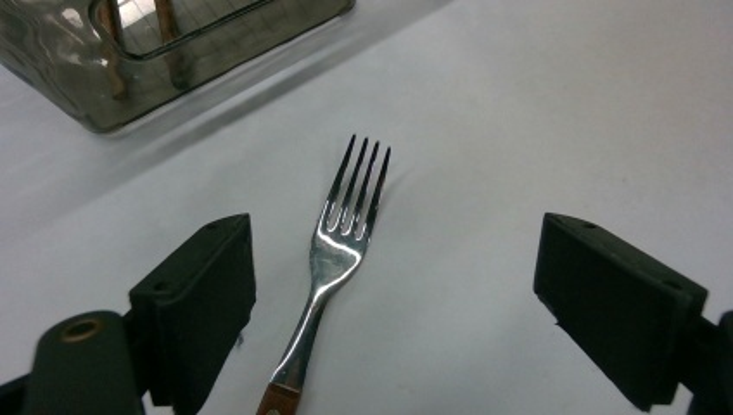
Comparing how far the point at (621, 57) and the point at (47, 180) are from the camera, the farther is the point at (621, 57).
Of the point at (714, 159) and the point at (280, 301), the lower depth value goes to the point at (280, 301).
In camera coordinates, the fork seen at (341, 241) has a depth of 17 centimeters.
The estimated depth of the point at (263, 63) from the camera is 19 centimeters.
